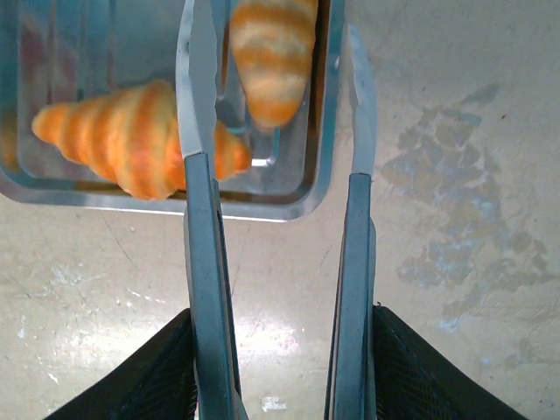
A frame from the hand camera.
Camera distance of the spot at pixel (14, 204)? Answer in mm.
The range from the camera to the spot at pixel (14, 204) is 265 mm.
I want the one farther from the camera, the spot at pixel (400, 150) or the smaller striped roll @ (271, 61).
Of the spot at pixel (400, 150) and the smaller striped roll @ (271, 61), the more remote from the camera is the spot at pixel (400, 150).
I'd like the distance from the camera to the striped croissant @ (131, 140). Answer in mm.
From the lens, the striped croissant @ (131, 140) is about 215 mm away.
